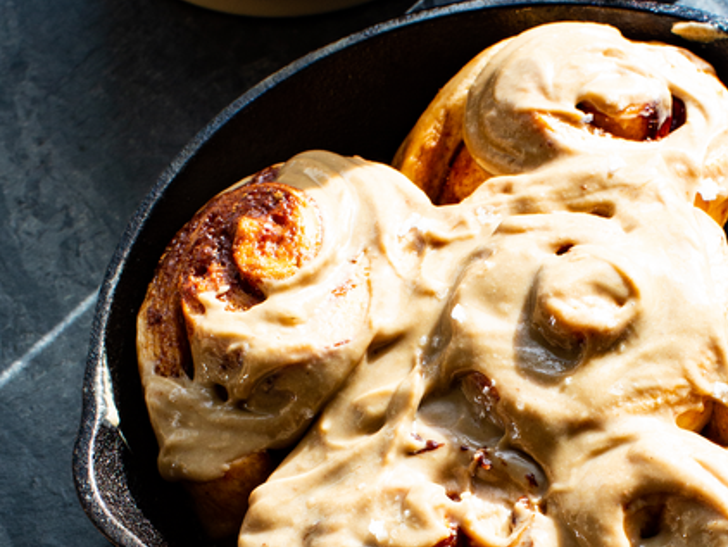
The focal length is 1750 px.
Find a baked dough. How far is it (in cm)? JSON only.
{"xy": [583, 116], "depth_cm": 39.6}
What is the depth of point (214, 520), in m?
0.393
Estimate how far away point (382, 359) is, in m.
0.375
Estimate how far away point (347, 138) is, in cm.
45.8
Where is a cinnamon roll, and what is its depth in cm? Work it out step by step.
Location: (263, 321)
Endpoints: (180, 480), (345, 159)
Size in the image = sqrt((345 - 180)^2 + (480 - 159)^2) = 361 px
Actual size ≈ 7.9 cm
Distance = focal length * actual size / size in the image = 1750 * 7.9 / 361 = 38.3 cm
